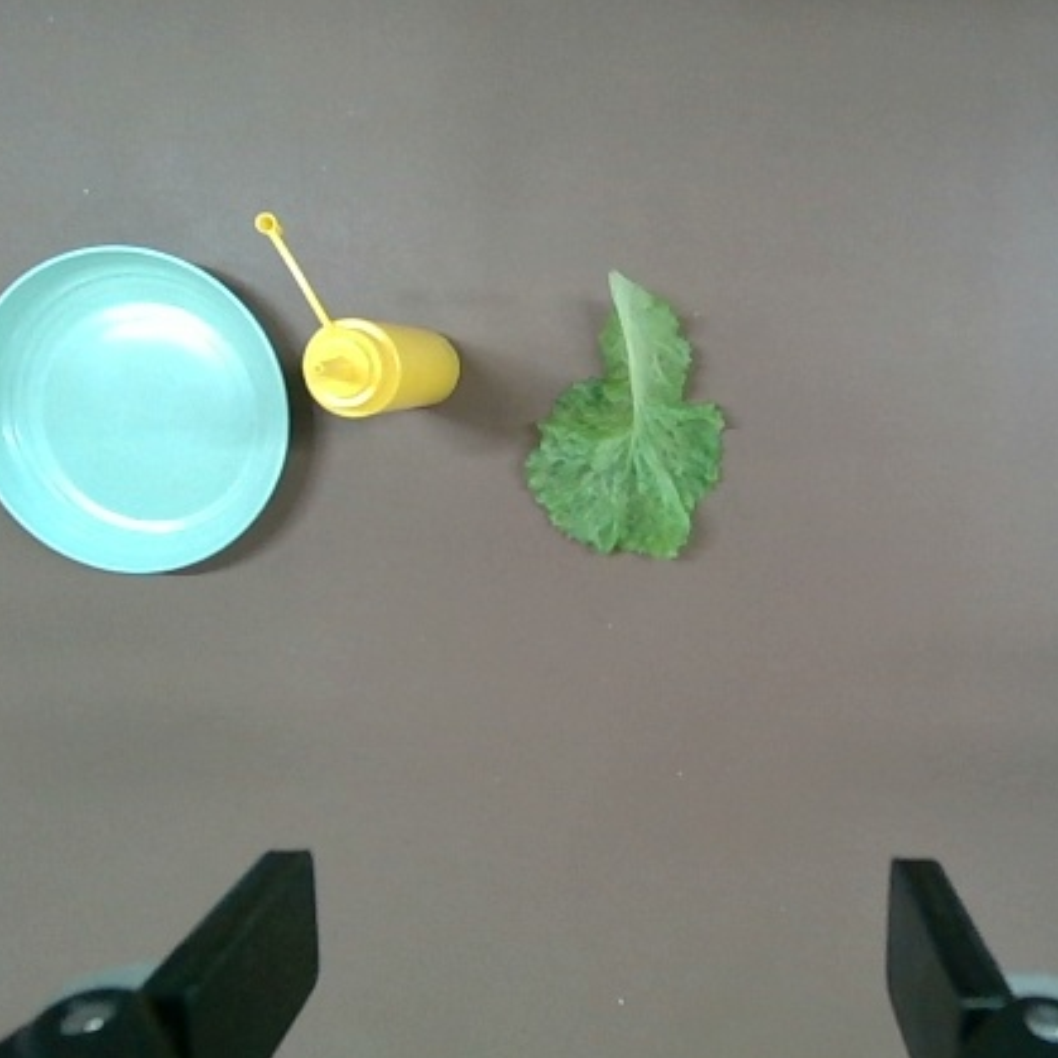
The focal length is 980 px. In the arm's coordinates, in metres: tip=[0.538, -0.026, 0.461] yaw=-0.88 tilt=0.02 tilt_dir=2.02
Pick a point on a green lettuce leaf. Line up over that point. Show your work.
Green lettuce leaf: at (622, 468)
Going straight down, the gripper lands at: (665, 539)
Offset right in the image ~ -0.026 m
Offset up in the image ~ 0.045 m
Image right, in the arm's axes = (cos(yaw), sin(yaw)) = (cos(-0.88), sin(-0.88)) = (0.637, -0.771)
Image up, in the arm's axes = (-sin(yaw), cos(yaw)) = (0.771, 0.637)
Move = offset right * image right + offset up * image up = -0.026 * (0.637, -0.771) + 0.045 * (0.771, 0.637) = (0.018, 0.049) m
New position = tip + move = (0.538, -0.026) + (0.018, 0.049) = (0.556, 0.023) m
Length of the move = sqrt(0.018**2 + 0.049**2) = 0.052 m
Lined up to begin with (within 0.02 m)? 0.052 >= 0.02, so no
